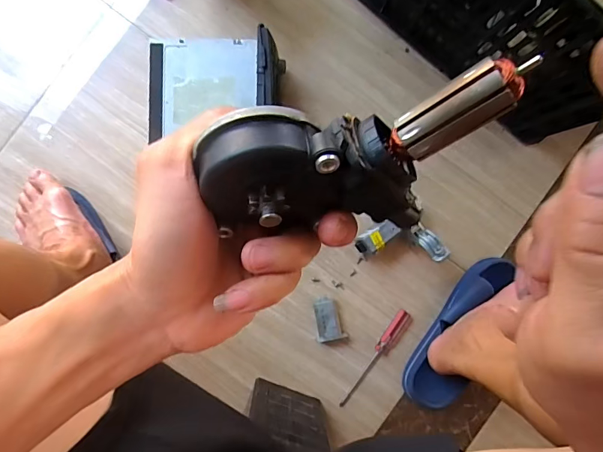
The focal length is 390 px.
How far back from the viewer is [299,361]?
67.7 cm

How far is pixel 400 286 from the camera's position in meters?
0.68

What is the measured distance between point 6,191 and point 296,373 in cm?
58.1

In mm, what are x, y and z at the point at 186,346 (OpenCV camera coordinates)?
(-56, 60, 192)

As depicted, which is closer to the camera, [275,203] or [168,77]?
[275,203]

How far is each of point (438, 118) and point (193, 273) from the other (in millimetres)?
124

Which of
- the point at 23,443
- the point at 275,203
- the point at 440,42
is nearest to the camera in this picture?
the point at 275,203

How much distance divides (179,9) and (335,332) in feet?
1.97

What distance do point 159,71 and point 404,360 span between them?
60.9 cm

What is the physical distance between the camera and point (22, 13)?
64.1cm

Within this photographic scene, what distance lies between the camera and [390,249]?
67.3cm

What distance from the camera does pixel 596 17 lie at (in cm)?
40.9

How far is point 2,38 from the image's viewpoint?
2.107 feet

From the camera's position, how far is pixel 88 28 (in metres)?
0.65

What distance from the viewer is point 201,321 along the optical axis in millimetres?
189

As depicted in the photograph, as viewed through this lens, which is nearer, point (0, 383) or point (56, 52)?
point (0, 383)

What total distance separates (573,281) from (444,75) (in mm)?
630

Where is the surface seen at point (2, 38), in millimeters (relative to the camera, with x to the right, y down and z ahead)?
(-491, -308, 643)

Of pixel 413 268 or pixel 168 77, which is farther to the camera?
pixel 413 268

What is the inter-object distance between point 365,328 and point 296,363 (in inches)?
5.33

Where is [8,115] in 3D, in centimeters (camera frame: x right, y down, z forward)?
(-48.0, -18.1, 64.0)

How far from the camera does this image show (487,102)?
146 millimetres

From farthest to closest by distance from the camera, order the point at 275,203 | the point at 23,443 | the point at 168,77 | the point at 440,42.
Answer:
the point at 440,42
the point at 168,77
the point at 23,443
the point at 275,203
